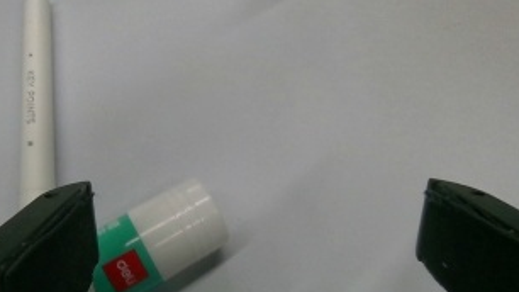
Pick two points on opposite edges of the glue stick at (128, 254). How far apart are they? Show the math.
Actual size: about 2.4 cm
Opposite edges: (108, 223), (150, 289)
Apparent size = sqrt((150 - 108)^2 + (289 - 223)^2) = 78 px
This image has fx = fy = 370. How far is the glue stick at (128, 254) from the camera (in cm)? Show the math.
Depth = focal length * actual size / apparent size = 370 * 2.4 / 78 = 11.4 cm
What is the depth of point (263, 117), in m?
0.164
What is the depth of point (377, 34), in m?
0.190
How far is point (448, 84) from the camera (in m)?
0.175
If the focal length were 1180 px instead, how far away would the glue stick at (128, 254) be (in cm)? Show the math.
Depth = focal length * actual size / apparent size = 1180 * 2.4 / 78 = 36.3 cm
